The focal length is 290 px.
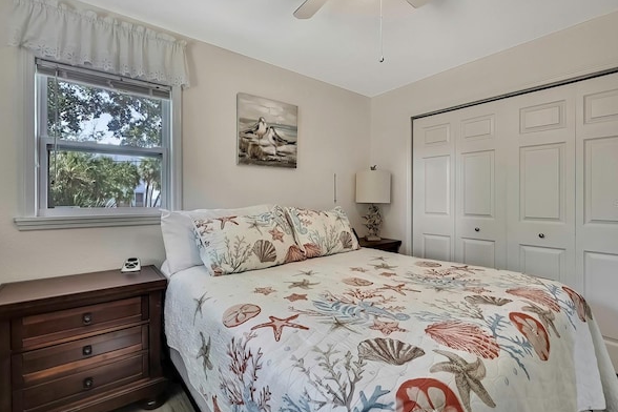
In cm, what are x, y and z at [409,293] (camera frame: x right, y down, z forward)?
(47, 41, 134)

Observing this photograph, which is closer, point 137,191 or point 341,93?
point 137,191

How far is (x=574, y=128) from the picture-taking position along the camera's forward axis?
82.0 inches

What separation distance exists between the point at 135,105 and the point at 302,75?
1553 mm

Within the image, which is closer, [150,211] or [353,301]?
[353,301]

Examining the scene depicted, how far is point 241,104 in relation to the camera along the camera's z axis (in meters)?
2.49

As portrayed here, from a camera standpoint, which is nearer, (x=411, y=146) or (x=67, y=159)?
(x=67, y=159)

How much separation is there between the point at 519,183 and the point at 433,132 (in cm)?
94

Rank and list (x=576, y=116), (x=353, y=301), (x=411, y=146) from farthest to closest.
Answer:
(x=411, y=146) > (x=576, y=116) > (x=353, y=301)

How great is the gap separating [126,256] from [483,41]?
3.14 meters

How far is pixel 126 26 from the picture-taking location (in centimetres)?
196

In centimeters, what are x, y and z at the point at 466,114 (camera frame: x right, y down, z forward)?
(149, -87, 268)

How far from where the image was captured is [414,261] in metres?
2.08

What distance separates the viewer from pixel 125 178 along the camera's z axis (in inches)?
81.6

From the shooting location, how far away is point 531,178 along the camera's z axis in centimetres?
230

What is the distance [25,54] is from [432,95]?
316 centimetres

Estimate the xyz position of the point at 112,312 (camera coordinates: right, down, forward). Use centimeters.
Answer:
(-106, 58, 159)

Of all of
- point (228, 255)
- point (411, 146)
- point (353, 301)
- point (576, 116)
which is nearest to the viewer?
point (353, 301)

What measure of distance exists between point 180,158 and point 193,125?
0.94 ft

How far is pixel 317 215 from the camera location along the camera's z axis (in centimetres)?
236

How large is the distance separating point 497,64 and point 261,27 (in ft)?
6.59

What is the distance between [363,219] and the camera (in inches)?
137

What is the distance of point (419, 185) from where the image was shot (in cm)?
310
